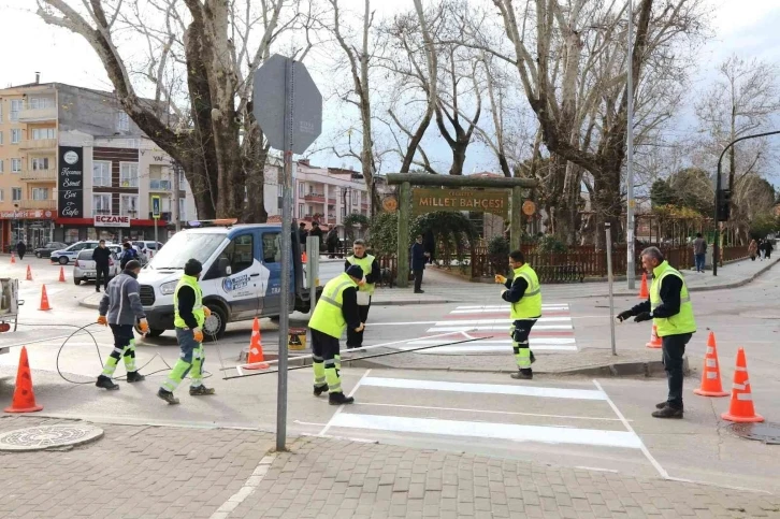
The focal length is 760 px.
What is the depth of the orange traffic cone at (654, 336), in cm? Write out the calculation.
Opposite edges: (654, 325), (647, 347)
True size ~ 38.1 cm
Size in the image = sqrt((654 - 647)**2 + (347 - 325)**2) = 23 px
Depth = focal length * true size / size in the image = 760 * 38.1 / 23 = 1259.0 cm
